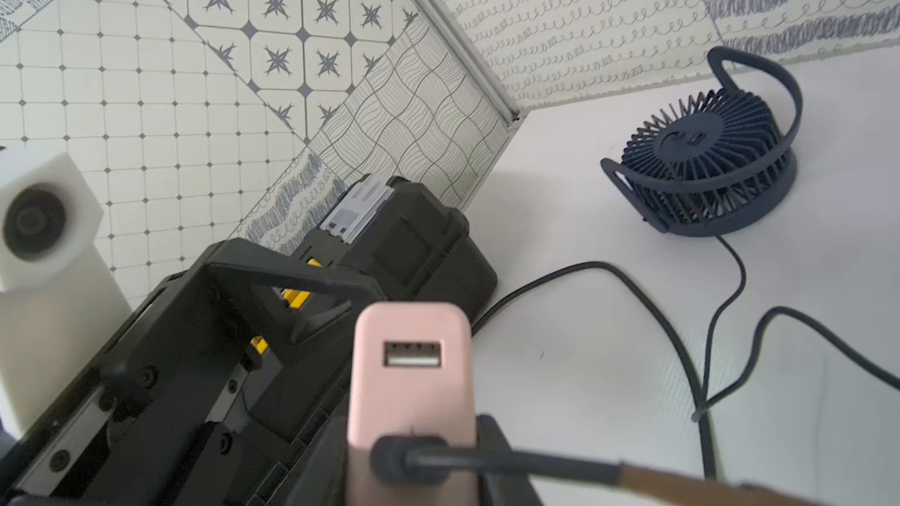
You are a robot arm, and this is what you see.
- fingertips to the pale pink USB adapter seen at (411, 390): 27 millimeters
